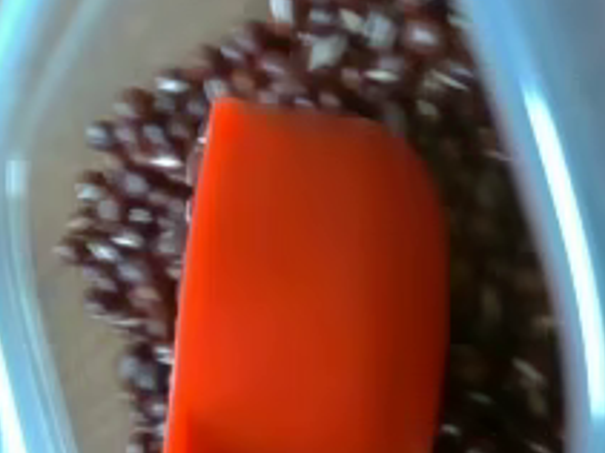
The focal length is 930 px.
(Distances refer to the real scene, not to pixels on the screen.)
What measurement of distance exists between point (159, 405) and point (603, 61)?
13.8 cm

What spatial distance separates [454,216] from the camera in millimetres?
138

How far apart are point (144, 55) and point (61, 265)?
5.5 centimetres

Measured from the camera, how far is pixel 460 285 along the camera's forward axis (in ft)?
0.458

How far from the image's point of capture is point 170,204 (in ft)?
0.583

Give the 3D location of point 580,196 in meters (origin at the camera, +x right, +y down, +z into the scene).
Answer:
(0.019, -0.002, 0.069)

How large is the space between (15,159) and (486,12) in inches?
5.24

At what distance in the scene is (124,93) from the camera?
178 millimetres

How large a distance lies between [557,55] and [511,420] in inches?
3.01

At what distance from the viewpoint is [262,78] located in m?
0.157

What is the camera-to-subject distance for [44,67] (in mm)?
163

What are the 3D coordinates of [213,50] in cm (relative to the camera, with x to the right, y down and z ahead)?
(-1.6, -3.0, 16.5)

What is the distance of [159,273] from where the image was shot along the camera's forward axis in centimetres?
18.3

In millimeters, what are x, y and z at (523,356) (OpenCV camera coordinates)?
(30, 18, 134)

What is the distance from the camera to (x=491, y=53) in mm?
72

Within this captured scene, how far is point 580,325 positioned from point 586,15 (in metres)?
0.022

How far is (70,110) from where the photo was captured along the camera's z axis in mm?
177
